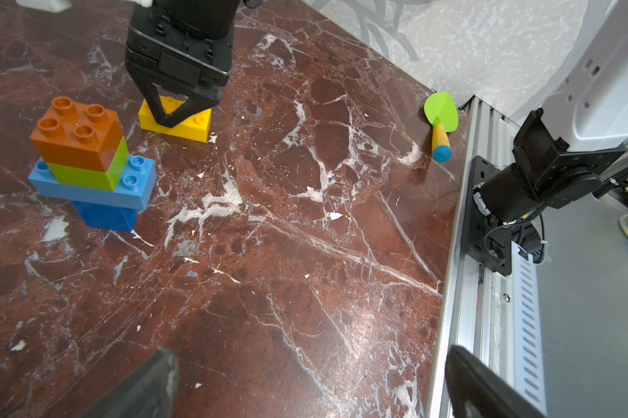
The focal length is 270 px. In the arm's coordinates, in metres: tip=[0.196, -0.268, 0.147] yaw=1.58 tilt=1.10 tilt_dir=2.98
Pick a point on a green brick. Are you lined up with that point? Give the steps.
Green brick: at (71, 176)
Spot straight below the gripper: (252, 384)
Gap right in the picture: about -0.135 m
Gap up in the picture: about 0.098 m
Picture right, in the arm's axes = (cos(yaw), sin(yaw)) = (cos(1.58), sin(1.58)) = (-0.009, 1.000)
Picture up, in the arm's axes = (-sin(yaw), cos(yaw)) = (-1.000, -0.009)
Move = gap right * picture right + gap up * picture up = -0.135 * (-0.009, 1.000) + 0.098 * (-1.000, -0.009) = (-0.097, -0.136) m
New position = tip + move = (0.196, -0.268) + (-0.097, -0.136) = (0.099, -0.404) m
Distance to move = sqrt((-0.097)^2 + (-0.136)^2) = 0.167 m
Lined up (within 0.02 m)? 0.167 >= 0.02, so no
